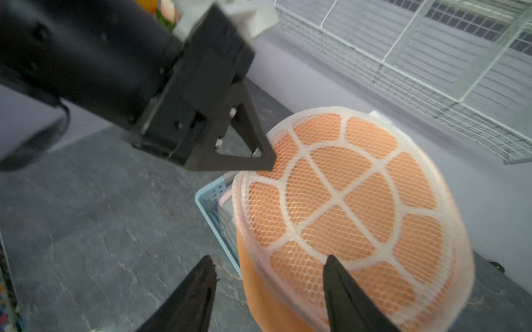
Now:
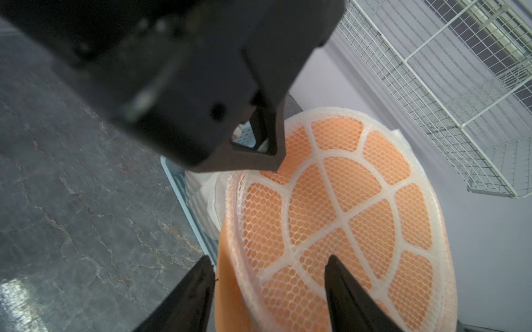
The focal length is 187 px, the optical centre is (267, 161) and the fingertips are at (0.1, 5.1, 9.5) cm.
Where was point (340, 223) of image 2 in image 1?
[336, 200]
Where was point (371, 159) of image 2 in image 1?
[356, 142]
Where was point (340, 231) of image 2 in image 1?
[337, 207]
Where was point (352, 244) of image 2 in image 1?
[350, 216]
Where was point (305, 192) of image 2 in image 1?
[297, 181]
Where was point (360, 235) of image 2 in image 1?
[358, 208]
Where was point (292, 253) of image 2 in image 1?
[293, 228]
